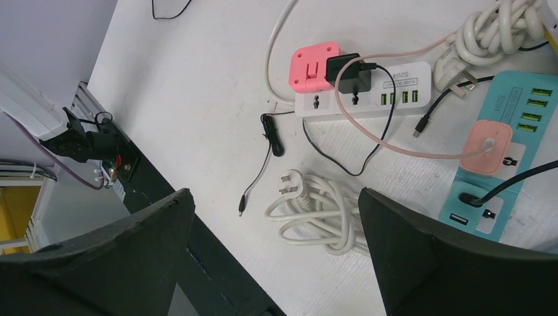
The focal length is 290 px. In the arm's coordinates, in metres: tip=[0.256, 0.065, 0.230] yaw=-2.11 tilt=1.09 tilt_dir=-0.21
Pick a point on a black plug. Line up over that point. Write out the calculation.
Black plug: at (355, 82)
Spot straight below the gripper: (378, 193)
Offset right in the picture ≈ -0.003 m
Offset up in the picture ≈ 0.111 m
Picture right, in the arm's axes = (cos(yaw), sin(yaw)) = (cos(-2.11), sin(-2.11)) = (-0.513, -0.858)
Picture up, in the arm's axes = (-sin(yaw), cos(yaw)) = (0.858, -0.513)
Move = offset right * picture right + offset up * picture up = -0.003 * (-0.513, -0.858) + 0.111 * (0.858, -0.513) = (0.097, -0.054) m
Goal = tip + move = (0.256, 0.065) + (0.097, -0.054) = (0.353, 0.011) m
Length of the move = sqrt(0.097^2 + (-0.054)^2) = 0.111 m
Lined up to begin with (within 0.02 m)? 0.111 >= 0.02, so no
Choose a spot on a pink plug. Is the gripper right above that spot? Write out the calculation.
Pink plug: at (491, 131)
Spot straight below the gripper: (378, 193)
Offset right in the picture ≈ 0.105 m
Offset up in the picture ≈ 0.047 m
Picture right, in the arm's axes = (cos(yaw), sin(yaw)) = (cos(-2.11), sin(-2.11)) = (-0.513, -0.858)
Picture up, in the arm's axes = (-sin(yaw), cos(yaw)) = (0.858, -0.513)
Move = offset right * picture right + offset up * picture up = 0.105 * (-0.513, -0.858) + 0.047 * (0.858, -0.513) = (-0.014, -0.114) m
Goal = tip + move = (0.256, 0.065) + (-0.014, -0.114) = (0.242, -0.049) m
Length of the move = sqrt((-0.014)^2 + (-0.114)^2) = 0.115 m
Lined up (within 0.02 m)? 0.115 >= 0.02, so no
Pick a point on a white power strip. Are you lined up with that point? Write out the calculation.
White power strip: at (316, 108)
Spot straight below the gripper: (378, 193)
Offset right in the picture ≈ -0.062 m
Offset up in the picture ≈ 0.104 m
Picture right, in the arm's axes = (cos(yaw), sin(yaw)) = (cos(-2.11), sin(-2.11)) = (-0.513, -0.858)
Picture up, in the arm's axes = (-sin(yaw), cos(yaw)) = (0.858, -0.513)
Move = offset right * picture right + offset up * picture up = -0.062 * (-0.513, -0.858) + 0.104 * (0.858, -0.513) = (0.121, 0.000) m
Goal = tip + move = (0.256, 0.065) + (0.121, 0.000) = (0.377, 0.065) m
Length of the move = sqrt(0.121^2 + 0.000^2) = 0.121 m
Lined up (within 0.02 m)? 0.121 >= 0.02, so no
